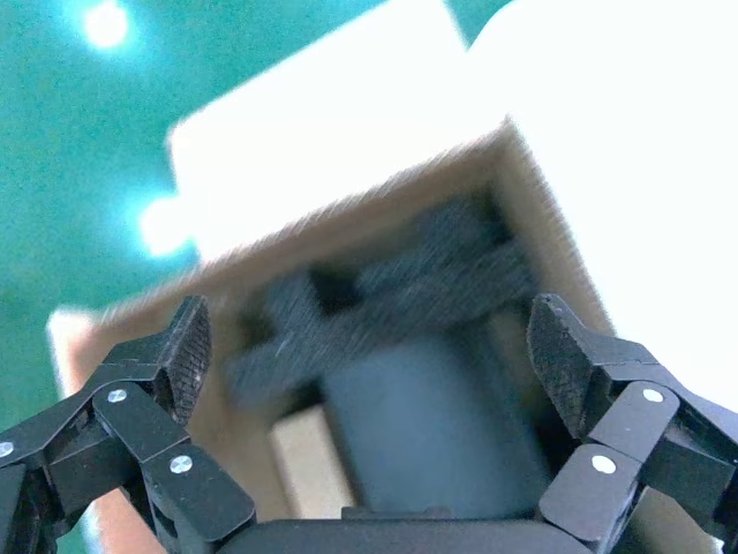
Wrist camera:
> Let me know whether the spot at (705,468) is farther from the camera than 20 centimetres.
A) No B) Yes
A) No
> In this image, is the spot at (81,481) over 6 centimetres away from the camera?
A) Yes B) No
A) Yes
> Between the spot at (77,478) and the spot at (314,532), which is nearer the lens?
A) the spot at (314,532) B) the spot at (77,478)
A) the spot at (314,532)
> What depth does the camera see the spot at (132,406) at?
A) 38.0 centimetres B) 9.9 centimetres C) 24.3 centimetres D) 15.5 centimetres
B) 9.9 centimetres
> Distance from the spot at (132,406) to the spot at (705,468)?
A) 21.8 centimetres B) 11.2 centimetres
B) 11.2 centimetres
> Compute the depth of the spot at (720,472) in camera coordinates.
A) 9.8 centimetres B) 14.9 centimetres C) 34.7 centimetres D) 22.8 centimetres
A) 9.8 centimetres
